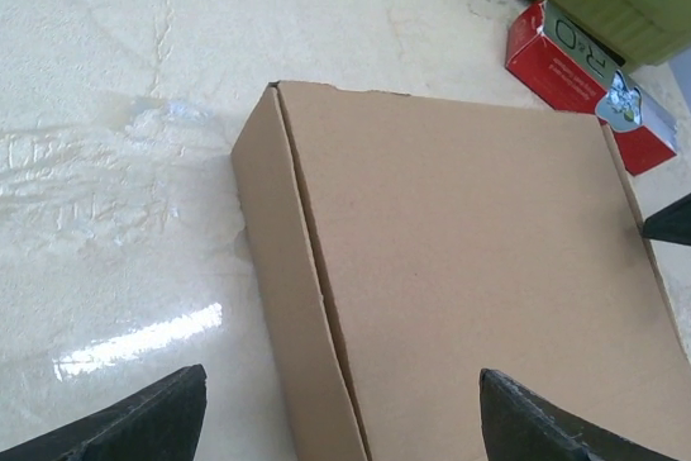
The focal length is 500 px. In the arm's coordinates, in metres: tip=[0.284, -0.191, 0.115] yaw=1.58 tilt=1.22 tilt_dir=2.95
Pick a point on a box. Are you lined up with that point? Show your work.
Box: pixel (437, 241)
Going straight down, the gripper lands at: (241, 408)
Gap right in the picture ≈ 0.071 m
Gap up in the picture ≈ 0.077 m
Picture right, in the arm's axes = (cos(yaw), sin(yaw)) = (cos(1.58), sin(1.58)) = (-0.009, 1.000)
Picture up, in the arm's axes = (-sin(yaw), cos(yaw)) = (-1.000, -0.009)
Move = gap right × picture right + gap up × picture up = 0.071 × (-0.009, 1.000) + 0.077 × (-1.000, -0.009) = (-0.078, 0.070) m
New position = tip + move = (0.284, -0.191) + (-0.078, 0.070) = (0.206, -0.121) m
Distance to move = √((-0.078)² + 0.070²) = 0.105 m
Lined up (within 0.02 m)? 0.105 ≥ 0.02, so no
